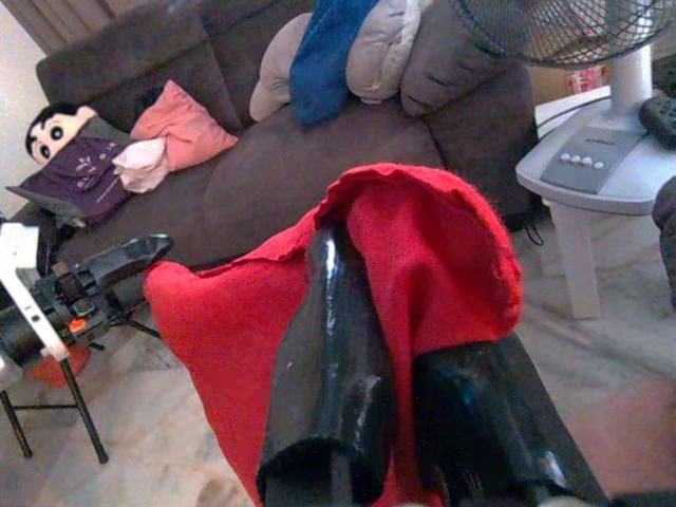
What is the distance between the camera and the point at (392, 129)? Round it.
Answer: About 40 inches.
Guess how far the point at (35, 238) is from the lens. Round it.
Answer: It's 14 inches away.
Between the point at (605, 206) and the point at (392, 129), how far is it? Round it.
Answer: I'd say 20 inches.
